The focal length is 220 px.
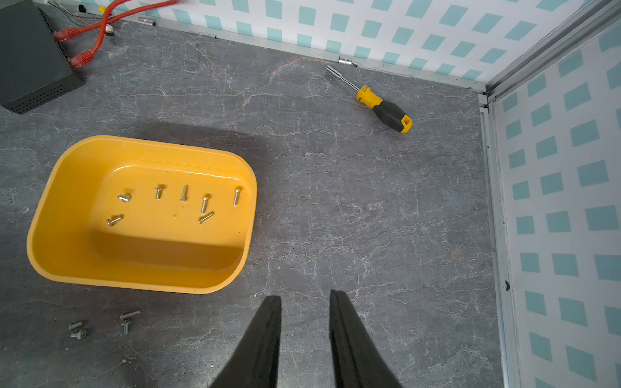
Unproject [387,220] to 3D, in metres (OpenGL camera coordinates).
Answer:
(0.138, -0.052, -0.366)

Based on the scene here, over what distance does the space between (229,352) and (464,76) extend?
2.166ft

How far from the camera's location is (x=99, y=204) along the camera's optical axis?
1.037 feet

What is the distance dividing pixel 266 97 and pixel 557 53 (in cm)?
51.0

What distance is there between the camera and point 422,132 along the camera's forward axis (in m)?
0.41

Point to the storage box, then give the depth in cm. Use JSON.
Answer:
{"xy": [135, 280], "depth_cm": 25.7}

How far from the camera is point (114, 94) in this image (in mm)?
365

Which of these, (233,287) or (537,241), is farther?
(537,241)

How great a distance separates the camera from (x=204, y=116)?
37.4cm

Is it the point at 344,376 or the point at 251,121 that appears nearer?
the point at 344,376

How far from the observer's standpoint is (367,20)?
398 millimetres

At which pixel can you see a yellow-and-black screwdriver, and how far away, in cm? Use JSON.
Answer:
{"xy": [382, 107], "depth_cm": 38.6}

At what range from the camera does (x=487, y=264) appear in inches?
14.48

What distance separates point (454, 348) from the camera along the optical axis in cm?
33.1

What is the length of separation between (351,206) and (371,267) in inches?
3.79

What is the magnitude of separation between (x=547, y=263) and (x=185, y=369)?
0.57 m

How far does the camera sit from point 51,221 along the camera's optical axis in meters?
0.26

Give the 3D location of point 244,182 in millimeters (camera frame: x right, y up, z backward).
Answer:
(-98, 8, -348)

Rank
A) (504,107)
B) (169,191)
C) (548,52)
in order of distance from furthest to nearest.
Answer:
(504,107) > (548,52) > (169,191)
